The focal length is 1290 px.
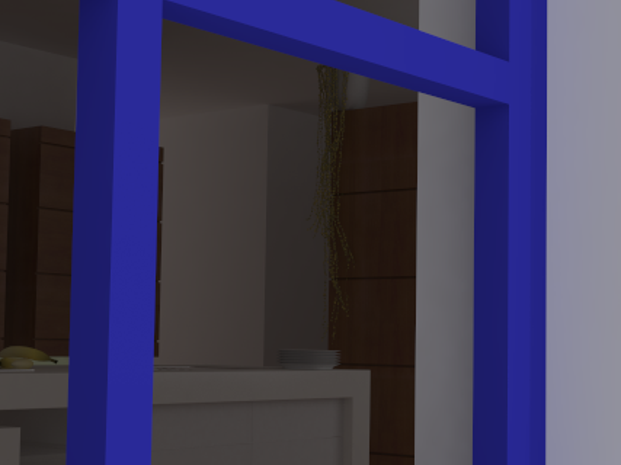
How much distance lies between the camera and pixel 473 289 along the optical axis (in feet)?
3.30

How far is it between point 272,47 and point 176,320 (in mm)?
8414

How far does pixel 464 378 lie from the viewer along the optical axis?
3.30ft

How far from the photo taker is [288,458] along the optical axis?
178 inches

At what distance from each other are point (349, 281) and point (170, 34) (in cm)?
172

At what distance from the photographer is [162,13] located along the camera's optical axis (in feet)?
2.26

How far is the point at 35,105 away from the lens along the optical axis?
7.13 meters

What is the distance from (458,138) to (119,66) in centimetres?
44

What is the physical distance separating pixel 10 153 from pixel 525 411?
6.17m

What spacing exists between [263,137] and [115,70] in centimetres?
810

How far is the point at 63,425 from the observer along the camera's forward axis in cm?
420

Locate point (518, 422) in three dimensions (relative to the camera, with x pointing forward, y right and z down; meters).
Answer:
(0.93, 0.15, 0.14)

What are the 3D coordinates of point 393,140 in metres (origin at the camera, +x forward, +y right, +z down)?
(5.94, 0.38, -0.42)

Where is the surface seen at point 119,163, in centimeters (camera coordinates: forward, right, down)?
(63, -9, -3)

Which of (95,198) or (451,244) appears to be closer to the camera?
(95,198)

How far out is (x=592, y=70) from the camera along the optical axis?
0.96 meters

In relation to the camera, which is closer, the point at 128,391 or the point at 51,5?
the point at 128,391

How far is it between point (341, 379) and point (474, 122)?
3819 mm

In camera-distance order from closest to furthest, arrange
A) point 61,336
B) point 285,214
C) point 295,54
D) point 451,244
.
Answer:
1. point 295,54
2. point 451,244
3. point 61,336
4. point 285,214

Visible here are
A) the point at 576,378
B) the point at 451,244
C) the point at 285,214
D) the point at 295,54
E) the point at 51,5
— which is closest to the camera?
the point at 295,54

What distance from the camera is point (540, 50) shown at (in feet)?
3.20

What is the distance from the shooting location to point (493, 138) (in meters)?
0.94

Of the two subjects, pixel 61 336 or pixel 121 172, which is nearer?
pixel 121 172
